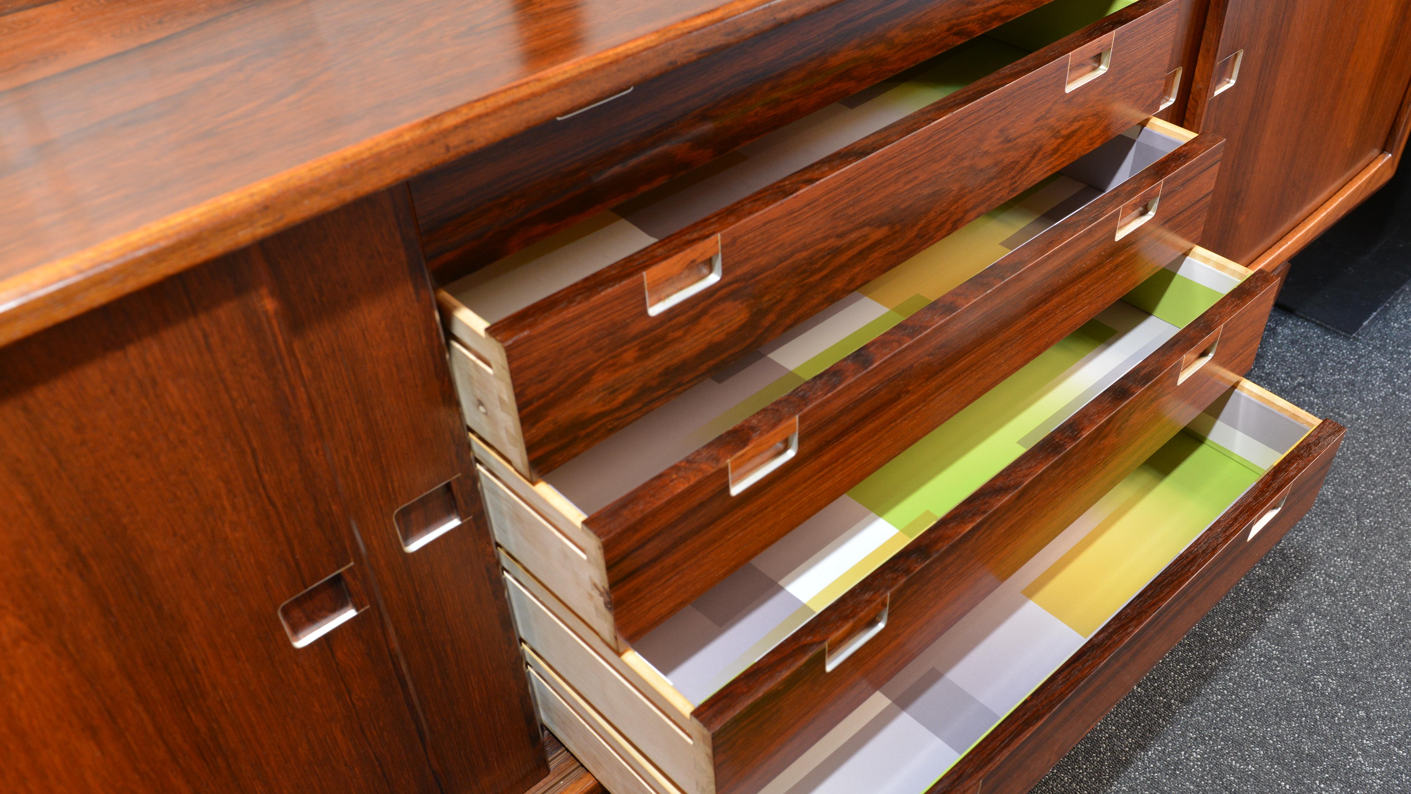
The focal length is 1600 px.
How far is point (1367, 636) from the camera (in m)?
1.776
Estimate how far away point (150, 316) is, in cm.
97.9
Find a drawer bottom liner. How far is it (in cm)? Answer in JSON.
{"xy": [1007, 644], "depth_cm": 143.6}
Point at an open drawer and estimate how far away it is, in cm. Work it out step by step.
Position in the image: (902, 540)
Edge pixels: (631, 733), (1276, 282)
Size in pixels = √((1276 - 631)² + (733 - 282)²) = 787 px
Real size ≈ 65.5 cm
Distance from the camera = focal length · real size / size in pixels = 1600 · 65.5 / 787 = 133.2 cm
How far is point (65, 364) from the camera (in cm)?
96.1
